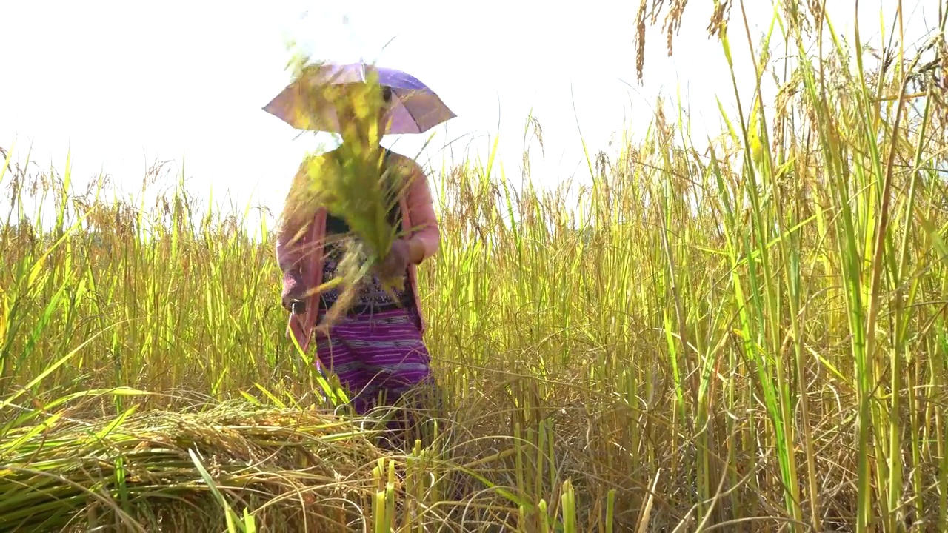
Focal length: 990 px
**Question:** Checking: how far is the pink jacket seen at column 313, row 246 from my camera right now?
(A) 12 feet
(B) 22 feet
**Answer:** A

**Question:** Tell me which of the striped skirt seen at column 375, row 356 and pixel column 670, row 446 is more distant from the lens.
(A) pixel column 670, row 446
(B) the striped skirt seen at column 375, row 356
**Answer:** B

**Question:** Do you think pixel column 623, row 286 or pixel column 611, row 443 is closer to the camera?
(A) pixel column 623, row 286
(B) pixel column 611, row 443
**Answer:** B

**Question:** Distance from the striped skirt seen at column 375, row 356 to the pink jacket seen at column 313, row 246?
(A) 2 feet
(B) 1 foot
**Answer:** A

**Question:** Which of these is closer to the viewer: the woman seen at column 375, row 313 or pixel column 360, row 163?
(A) the woman seen at column 375, row 313
(B) pixel column 360, row 163
**Answer:** B

**Question:** The woman seen at column 375, row 313 is how far from pixel column 623, row 286?
(A) 3 feet
(B) 5 feet
(C) 7 feet
(D) 10 feet
**Answer:** A

